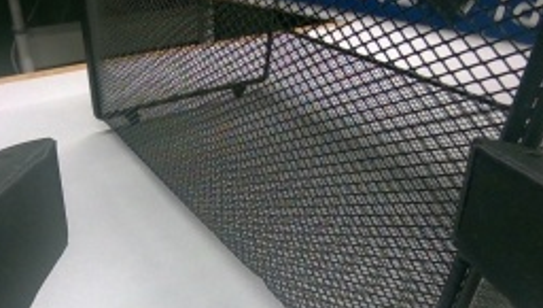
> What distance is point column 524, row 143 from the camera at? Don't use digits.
nine centimetres
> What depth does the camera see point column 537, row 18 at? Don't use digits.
ten centimetres
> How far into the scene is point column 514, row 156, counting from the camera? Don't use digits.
eight centimetres
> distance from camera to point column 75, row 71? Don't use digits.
forty-nine centimetres
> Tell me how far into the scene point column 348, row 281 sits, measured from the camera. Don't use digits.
seventeen centimetres
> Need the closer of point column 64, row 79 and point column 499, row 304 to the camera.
point column 499, row 304
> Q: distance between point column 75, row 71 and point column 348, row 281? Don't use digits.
forty-two centimetres
